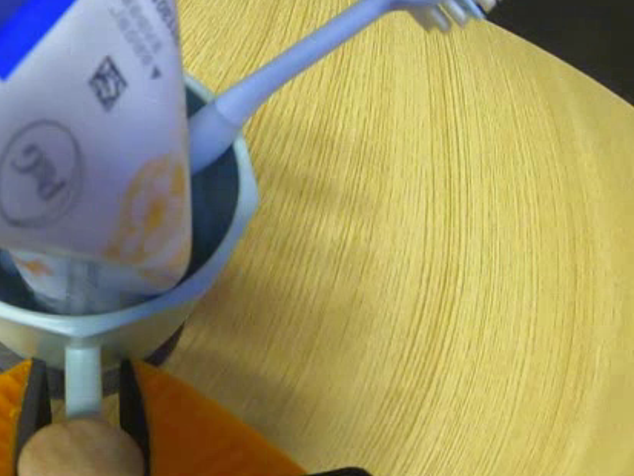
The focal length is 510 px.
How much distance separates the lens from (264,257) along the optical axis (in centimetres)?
22.6

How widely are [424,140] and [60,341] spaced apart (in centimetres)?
26.0

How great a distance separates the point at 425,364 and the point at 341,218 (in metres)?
0.095

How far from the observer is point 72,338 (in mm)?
100

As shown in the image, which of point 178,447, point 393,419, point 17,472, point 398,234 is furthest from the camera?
point 398,234

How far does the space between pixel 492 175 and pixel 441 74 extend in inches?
3.89

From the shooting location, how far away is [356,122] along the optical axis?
0.959 feet

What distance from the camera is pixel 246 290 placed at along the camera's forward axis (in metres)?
0.215

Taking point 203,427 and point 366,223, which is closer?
point 203,427

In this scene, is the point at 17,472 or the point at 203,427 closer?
the point at 17,472

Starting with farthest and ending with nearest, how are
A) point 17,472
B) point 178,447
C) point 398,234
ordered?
point 398,234
point 178,447
point 17,472

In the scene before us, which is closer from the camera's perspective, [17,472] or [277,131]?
[17,472]

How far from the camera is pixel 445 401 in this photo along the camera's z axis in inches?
9.28

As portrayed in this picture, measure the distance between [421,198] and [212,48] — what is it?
165mm

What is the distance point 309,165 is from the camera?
0.262 m

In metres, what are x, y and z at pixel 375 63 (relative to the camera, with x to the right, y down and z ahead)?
(0.050, -0.131, 0.331)

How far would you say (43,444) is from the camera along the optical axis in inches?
3.16

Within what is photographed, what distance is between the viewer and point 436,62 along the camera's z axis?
14.36 inches

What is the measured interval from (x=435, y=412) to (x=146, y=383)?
0.542 ft

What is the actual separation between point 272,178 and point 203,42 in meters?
0.119

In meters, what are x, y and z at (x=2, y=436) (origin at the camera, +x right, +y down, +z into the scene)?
(-0.060, 0.053, 0.084)

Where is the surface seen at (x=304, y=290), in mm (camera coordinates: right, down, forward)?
(-5, 27, 225)

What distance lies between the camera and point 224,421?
0.358ft
